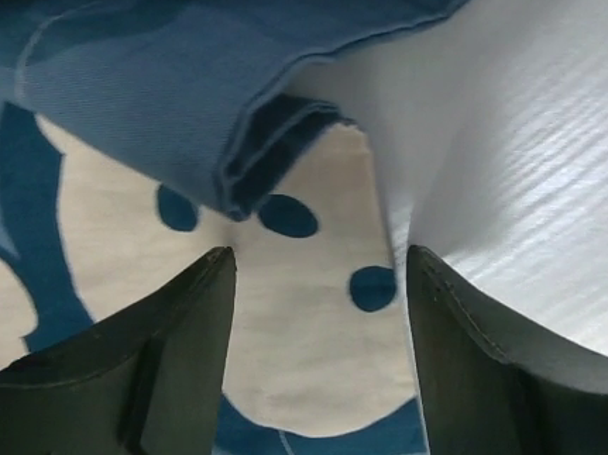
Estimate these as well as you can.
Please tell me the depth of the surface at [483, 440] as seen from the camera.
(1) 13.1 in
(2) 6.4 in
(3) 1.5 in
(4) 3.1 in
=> 4
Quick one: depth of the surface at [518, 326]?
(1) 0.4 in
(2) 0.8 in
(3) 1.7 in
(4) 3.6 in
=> 4
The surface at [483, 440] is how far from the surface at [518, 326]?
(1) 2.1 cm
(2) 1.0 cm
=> 1
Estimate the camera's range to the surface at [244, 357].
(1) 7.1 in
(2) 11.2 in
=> 1
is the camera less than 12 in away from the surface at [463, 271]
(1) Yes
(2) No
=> 1
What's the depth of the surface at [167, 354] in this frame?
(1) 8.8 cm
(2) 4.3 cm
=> 1
